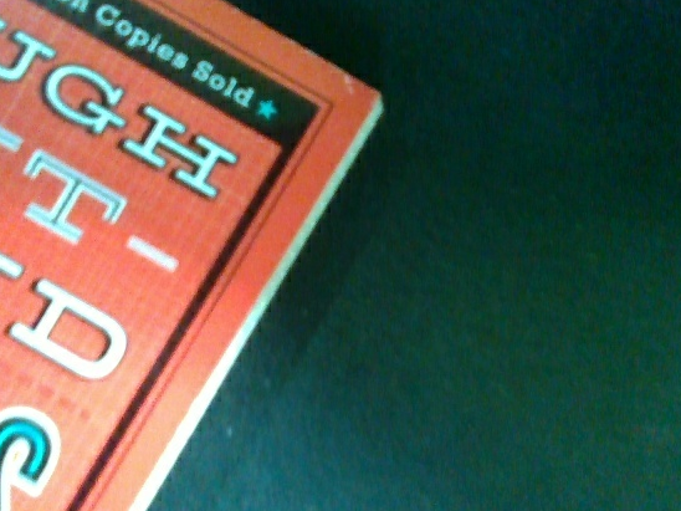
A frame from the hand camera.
From where this photo was taken, how far away is point column 444, row 173? Give it in millimetres. Roughly is fine. Tell me briefly. Answer: That's 129 millimetres.
Guess how far point column 359, row 55 is from the lens. Give it in millimetres. Roughly is fine. Tell me briefly. Answer: Maybe 128 millimetres.
Quick one: depth of point column 557, row 286? Give it in millimetres. Roughly is fine. Tell me briefly. Answer: Roughly 129 millimetres.
What is the depth value of point column 602, row 433? Give it in millimetres. Roughly is fine. Tell me briefly. Answer: Point column 602, row 433 sits about 130 millimetres away.
What's the z-distance of point column 675, row 73 from the camera? Give it in millimetres. Roughly is fine. Tell me briefly. Answer: Close to 128 millimetres.
How far is point column 445, row 195 from where the picture was taken? Give it in millimetres. Roughly is fine. Tell me briefly. Answer: 129 millimetres from the camera.
I'd like the distance from the camera to point column 119, row 101. Give it in millimetres. Roughly is fine. Tell me briefly. Answer: Its depth is about 116 millimetres.
How far is point column 557, row 286 away from point column 675, row 73? Give it in millimetres. Roughly is fine. Tell me briefly. Answer: That's roughly 40 millimetres.
